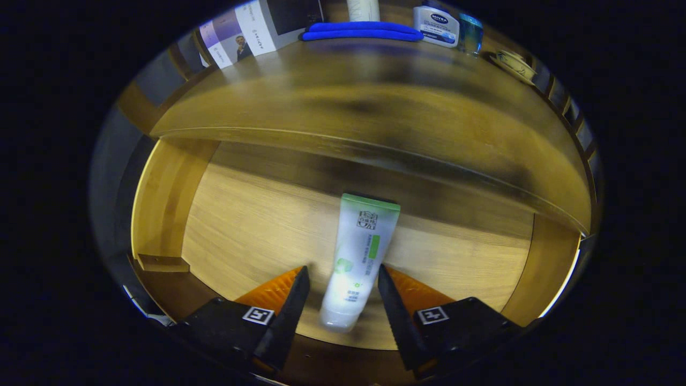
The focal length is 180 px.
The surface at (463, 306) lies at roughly 2.4 inches from the camera.
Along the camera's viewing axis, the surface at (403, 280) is 4.5 inches out.
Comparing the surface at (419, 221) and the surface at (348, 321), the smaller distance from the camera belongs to the surface at (348, 321).
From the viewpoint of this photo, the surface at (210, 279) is 6.1 inches away.
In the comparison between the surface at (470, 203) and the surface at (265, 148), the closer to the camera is the surface at (470, 203).
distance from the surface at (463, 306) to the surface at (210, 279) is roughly 10.5 inches
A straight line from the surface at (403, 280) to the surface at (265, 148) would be 8.6 inches long.
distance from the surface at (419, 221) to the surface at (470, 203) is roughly 2.8 inches
